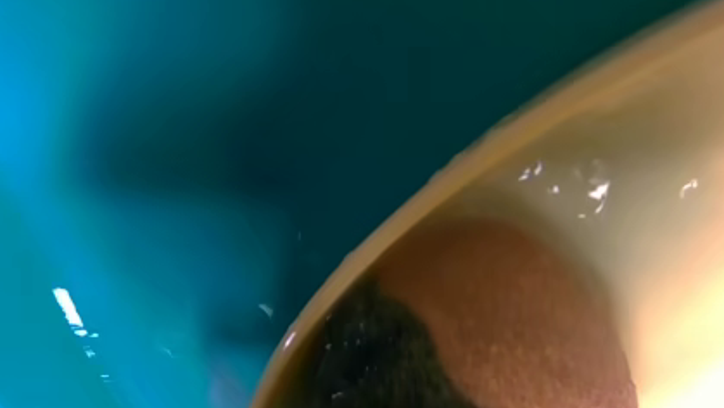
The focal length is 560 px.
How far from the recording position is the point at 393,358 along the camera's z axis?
0.271 ft

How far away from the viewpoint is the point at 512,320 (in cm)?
8.5

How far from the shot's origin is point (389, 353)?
8.3cm

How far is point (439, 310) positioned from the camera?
3.36 inches

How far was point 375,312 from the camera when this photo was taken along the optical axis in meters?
0.087

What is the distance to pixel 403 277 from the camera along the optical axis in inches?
3.47

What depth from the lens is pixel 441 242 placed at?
0.089 meters

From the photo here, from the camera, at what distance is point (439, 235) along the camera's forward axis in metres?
0.090
